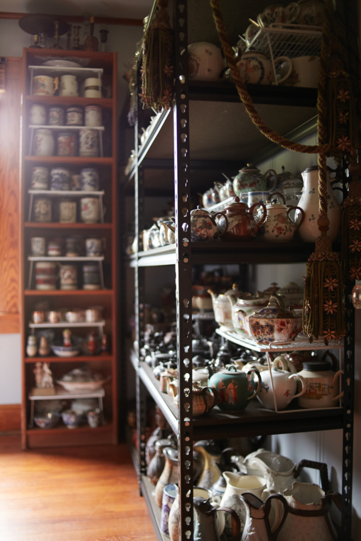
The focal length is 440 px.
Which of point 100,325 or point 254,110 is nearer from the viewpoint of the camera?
point 254,110

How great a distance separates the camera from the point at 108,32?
9.44 ft

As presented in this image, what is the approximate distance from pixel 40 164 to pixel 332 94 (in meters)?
2.10

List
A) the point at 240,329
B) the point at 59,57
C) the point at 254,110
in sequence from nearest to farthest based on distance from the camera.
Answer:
the point at 254,110 → the point at 240,329 → the point at 59,57

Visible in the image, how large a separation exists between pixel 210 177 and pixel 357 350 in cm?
130

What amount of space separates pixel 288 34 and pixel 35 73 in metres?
1.95

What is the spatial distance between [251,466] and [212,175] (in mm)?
1399

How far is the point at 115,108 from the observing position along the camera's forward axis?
269 centimetres

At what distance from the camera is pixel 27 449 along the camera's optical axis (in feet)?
8.55

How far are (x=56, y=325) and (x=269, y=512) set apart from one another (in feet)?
5.65

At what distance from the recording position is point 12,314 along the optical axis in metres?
2.84

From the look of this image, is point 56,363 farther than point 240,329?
Yes

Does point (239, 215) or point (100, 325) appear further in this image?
point (100, 325)

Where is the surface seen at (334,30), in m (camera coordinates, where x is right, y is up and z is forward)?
(0.43, 0.67, 1.23)

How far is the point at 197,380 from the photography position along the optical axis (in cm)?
146

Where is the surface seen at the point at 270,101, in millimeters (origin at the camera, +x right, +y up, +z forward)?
(262, 489, 1271)

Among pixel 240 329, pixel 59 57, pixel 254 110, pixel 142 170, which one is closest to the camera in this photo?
pixel 254 110

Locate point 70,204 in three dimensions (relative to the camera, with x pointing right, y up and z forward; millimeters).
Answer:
(-685, 413, 2736)

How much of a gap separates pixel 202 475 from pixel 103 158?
6.08ft

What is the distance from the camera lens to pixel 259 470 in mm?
1569

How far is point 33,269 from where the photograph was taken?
9.21 feet

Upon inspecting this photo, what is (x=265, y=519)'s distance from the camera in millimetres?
1277

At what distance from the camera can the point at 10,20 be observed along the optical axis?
9.18ft
